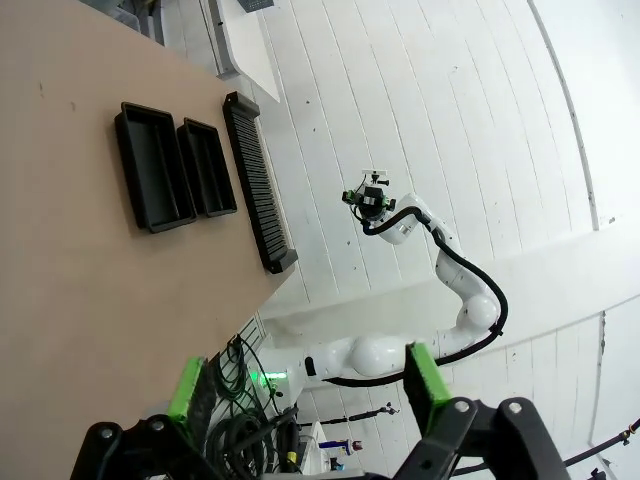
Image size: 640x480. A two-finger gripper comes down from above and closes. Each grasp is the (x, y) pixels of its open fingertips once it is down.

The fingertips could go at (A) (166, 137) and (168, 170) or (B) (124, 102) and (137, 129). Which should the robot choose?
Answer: B

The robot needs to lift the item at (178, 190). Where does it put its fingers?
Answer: [[124, 99], [138, 132]]

